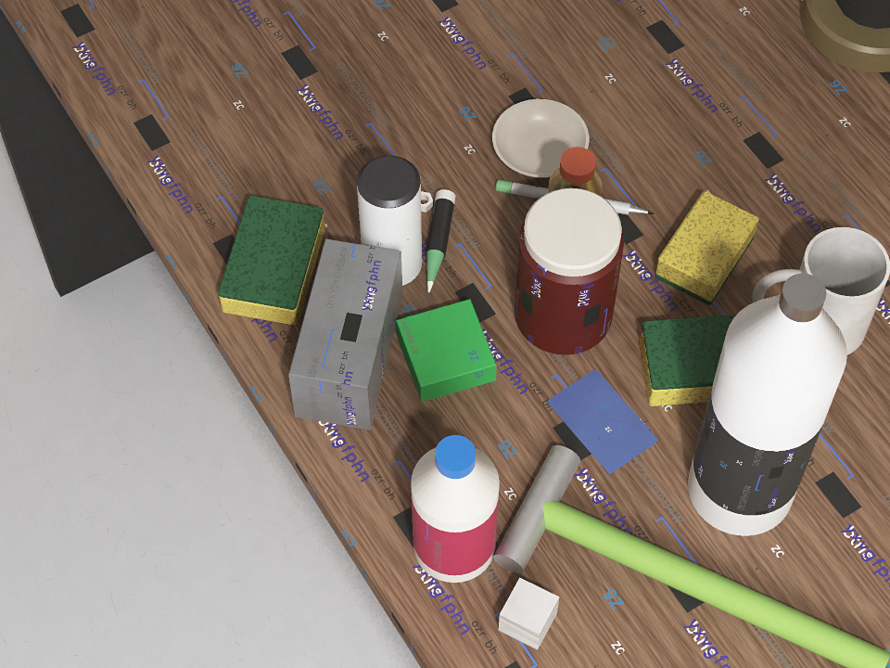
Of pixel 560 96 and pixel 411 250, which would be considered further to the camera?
pixel 560 96

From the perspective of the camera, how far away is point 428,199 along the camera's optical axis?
166.0 centimetres

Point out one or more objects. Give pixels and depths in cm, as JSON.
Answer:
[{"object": "can", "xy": [392, 210], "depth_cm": 150.8}, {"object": "card", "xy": [603, 421], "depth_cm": 155.1}]

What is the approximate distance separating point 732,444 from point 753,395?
0.272 ft

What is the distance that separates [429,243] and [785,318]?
444mm

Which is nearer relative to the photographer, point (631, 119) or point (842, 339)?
point (842, 339)

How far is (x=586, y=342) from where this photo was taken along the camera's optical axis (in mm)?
1567

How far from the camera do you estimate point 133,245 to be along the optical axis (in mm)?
2548

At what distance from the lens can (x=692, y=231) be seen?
1.610m

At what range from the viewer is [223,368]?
8.167 ft

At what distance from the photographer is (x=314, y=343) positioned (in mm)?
1502

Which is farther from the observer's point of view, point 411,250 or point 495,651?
point 411,250

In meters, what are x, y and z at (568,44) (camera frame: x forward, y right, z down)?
(1.757, 0.119, -0.278)

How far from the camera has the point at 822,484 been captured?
4.993 ft

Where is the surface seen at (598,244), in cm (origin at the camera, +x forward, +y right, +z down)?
(147.4, 12.4, -7.2)

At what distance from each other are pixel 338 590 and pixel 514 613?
3.037 feet

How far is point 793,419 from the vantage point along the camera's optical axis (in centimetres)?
132.2

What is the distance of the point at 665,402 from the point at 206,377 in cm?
106.2
